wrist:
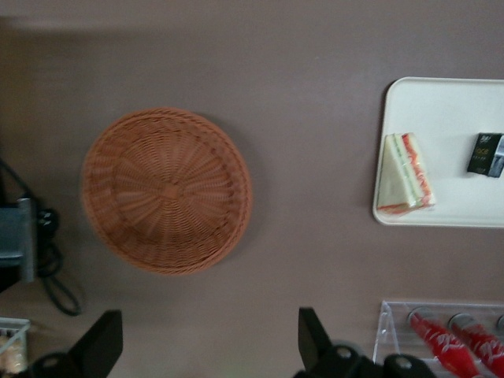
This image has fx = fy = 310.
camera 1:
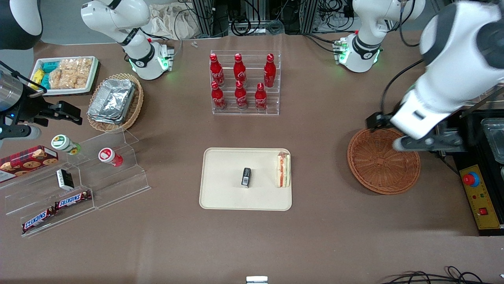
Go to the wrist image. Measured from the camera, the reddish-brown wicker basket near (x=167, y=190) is 56.1 centimeters away.
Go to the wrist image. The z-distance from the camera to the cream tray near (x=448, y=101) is 53.2 centimeters.
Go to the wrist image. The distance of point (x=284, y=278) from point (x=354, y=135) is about 30.5 centimeters.
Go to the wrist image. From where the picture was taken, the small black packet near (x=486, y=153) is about 51.2 centimeters away.
